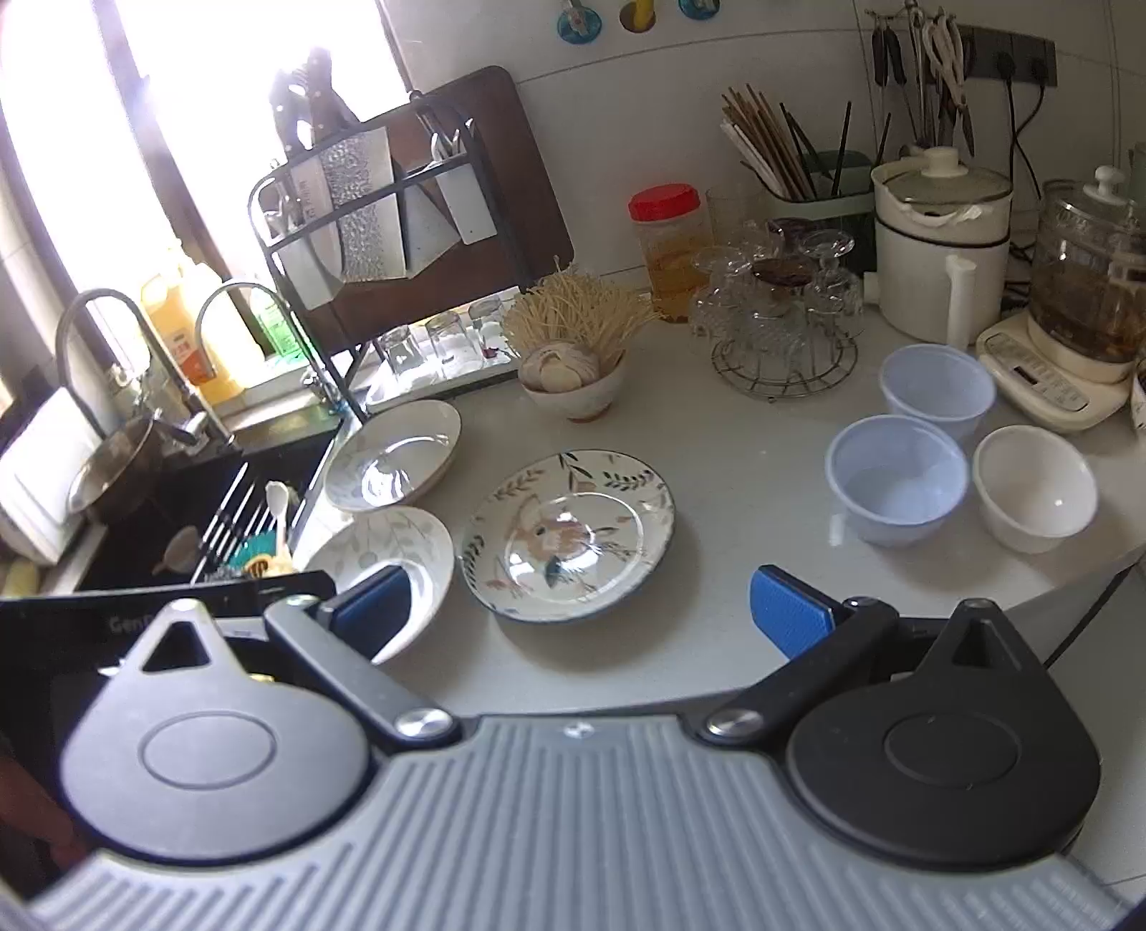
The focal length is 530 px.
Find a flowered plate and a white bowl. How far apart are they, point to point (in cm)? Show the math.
Flowered plate: at (579, 528), depth ≈ 45.9 cm
White bowl: at (586, 402), depth ≈ 53.2 cm
Offset in the image plane ≈ 11.6 cm
Depth offset = 53.2 − 45.9 = 7.3 cm
Distance = √(offset in the image plane² + depth offset²) = √(11.6² + 7.3²) = 13.7 cm
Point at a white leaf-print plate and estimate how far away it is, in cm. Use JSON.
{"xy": [407, 538], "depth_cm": 49.8}
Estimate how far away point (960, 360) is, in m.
0.422
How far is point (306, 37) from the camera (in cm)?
53.8
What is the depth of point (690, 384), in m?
0.579
